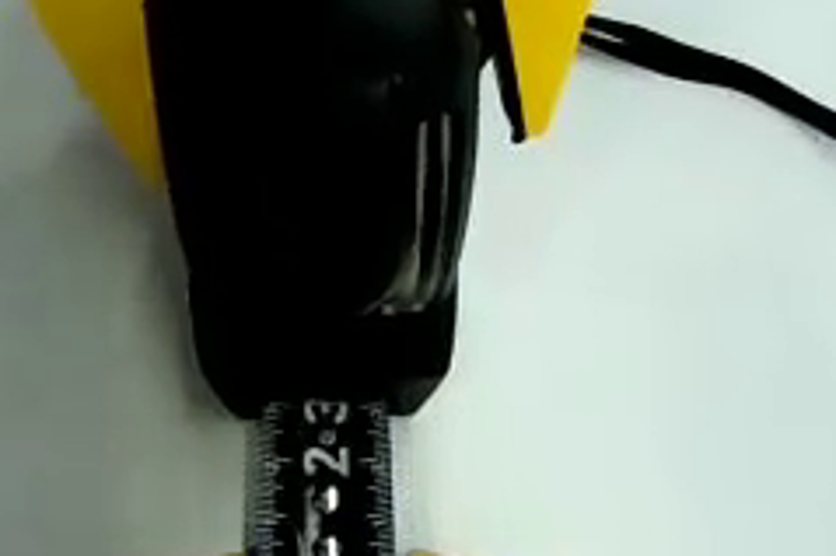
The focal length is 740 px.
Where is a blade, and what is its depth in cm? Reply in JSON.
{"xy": [327, 484], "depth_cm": 11.9}
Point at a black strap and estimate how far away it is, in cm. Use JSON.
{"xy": [823, 120], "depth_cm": 17.0}
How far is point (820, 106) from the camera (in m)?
0.170
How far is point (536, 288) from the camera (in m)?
0.151
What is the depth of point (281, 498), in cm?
11.8
